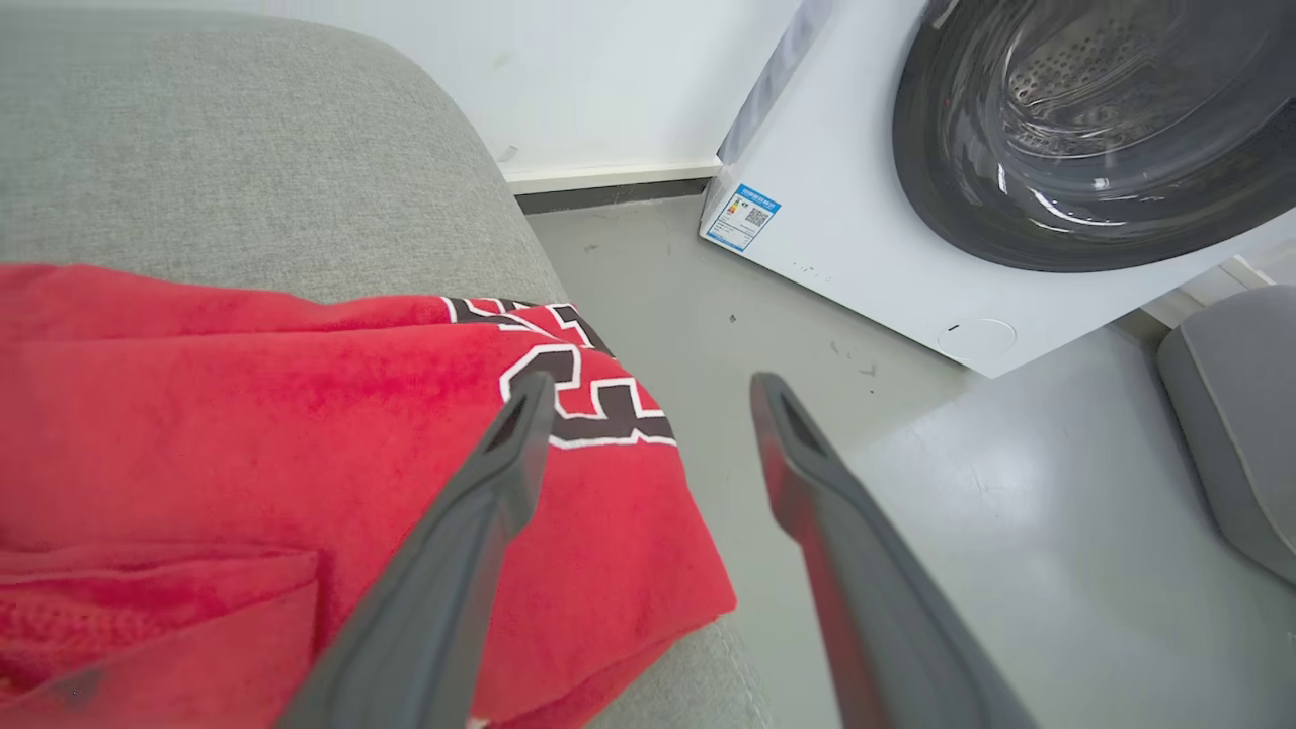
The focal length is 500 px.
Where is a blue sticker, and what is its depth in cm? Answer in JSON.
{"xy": [742, 217], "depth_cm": 72.8}
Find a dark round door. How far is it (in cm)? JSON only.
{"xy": [1094, 122], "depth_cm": 53.4}
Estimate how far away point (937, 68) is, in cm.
51.3
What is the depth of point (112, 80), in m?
0.189
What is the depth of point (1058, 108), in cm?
53.3
